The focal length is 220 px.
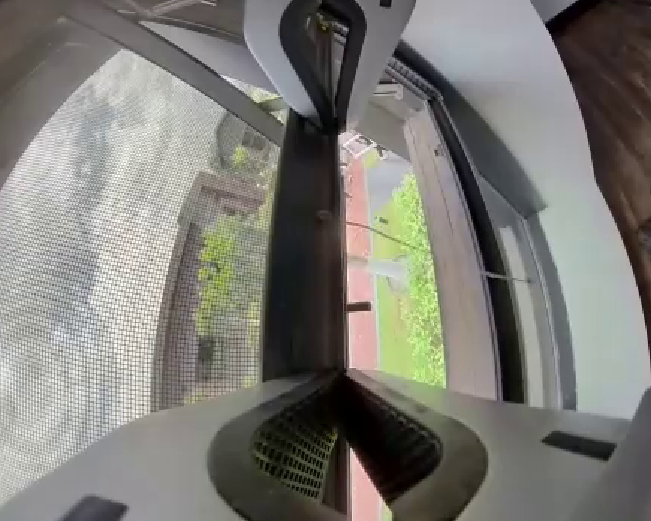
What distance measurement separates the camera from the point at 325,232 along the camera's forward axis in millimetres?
122

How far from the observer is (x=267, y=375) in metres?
0.10

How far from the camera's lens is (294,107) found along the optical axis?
0.401ft

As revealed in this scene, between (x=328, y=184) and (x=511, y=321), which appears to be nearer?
(x=328, y=184)

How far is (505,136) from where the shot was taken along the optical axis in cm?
48.0

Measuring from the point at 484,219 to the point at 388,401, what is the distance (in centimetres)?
31.4

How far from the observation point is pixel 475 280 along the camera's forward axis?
0.899 ft

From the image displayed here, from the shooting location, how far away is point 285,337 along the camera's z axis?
0.342 ft

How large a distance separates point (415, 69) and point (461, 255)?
1.285ft

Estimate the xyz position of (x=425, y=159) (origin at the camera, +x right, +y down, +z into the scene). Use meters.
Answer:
(0.202, -0.207, 0.411)

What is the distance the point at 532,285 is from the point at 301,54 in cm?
111.9

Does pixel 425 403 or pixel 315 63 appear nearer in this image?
pixel 425 403

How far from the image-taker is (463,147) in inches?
12.80

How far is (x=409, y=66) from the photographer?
35.1cm

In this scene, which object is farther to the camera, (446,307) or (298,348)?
(446,307)

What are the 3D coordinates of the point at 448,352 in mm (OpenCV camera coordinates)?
(188, 143, 306)

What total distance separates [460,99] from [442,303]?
0.47 meters
